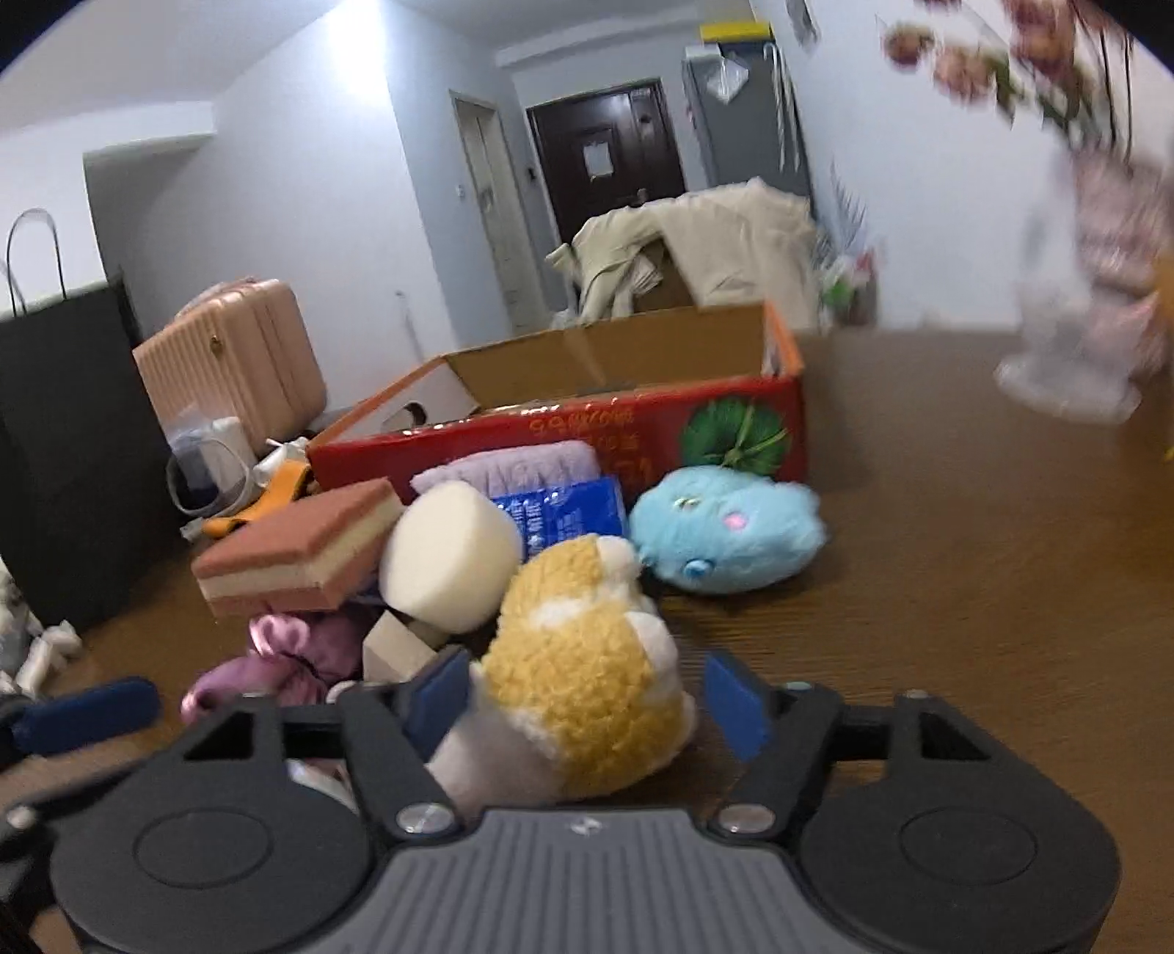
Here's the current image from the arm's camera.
Does the width of the light blue plush toy at 715,531 exceed 2 in?
Answer: Yes.
Camera-to-light blue plush toy at 715,531 range, in inches?
Answer: 8.8 in.
How far from the camera would you say the box at 536,385 is, in inches?
Answer: 20.9 in.
What's the distance between the light blue plush toy at 715,531 and the box at 536,385, in inches?
Answer: 14.0 in.
